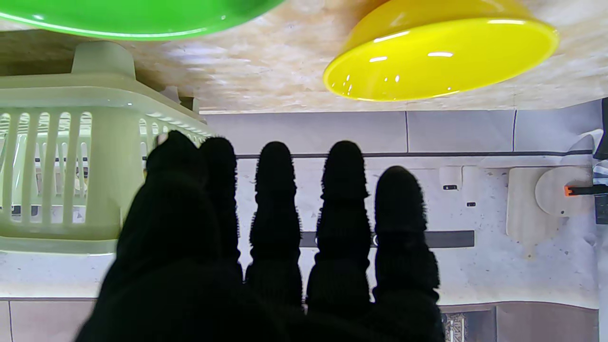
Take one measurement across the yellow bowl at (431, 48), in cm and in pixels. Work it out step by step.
Actual span: about 12.7 cm
Edge pixels: (342, 50), (554, 50)
Span in pixels = 554 - 342 = 212 px
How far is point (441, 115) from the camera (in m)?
0.559
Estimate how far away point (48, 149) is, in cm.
22.9
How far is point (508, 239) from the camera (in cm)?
56.2
